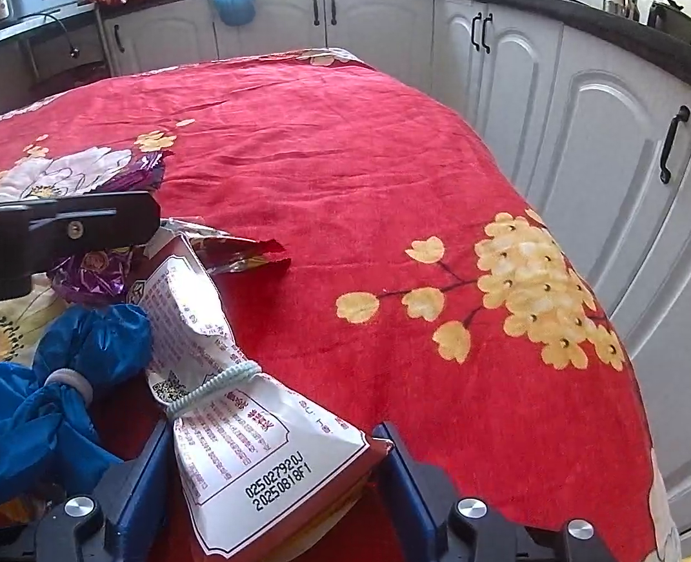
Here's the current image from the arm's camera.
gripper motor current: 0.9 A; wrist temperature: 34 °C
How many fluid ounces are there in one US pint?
There are 16 US fluid ounces in one US pint.
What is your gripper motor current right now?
0.9 A
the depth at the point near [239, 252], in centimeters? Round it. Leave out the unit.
16
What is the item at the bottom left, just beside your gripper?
It is a blue bag or wrapper cinched around its middle with a pale band.
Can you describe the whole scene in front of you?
I'm looking across a table covered with a red cloth that has yellow and white flowers on it, with several packets and wrappers gathered on the left and near my gripper. White cabinets with dark handles and a dark countertop are in the background.
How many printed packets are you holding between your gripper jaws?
There is one printed packet between my jaws.
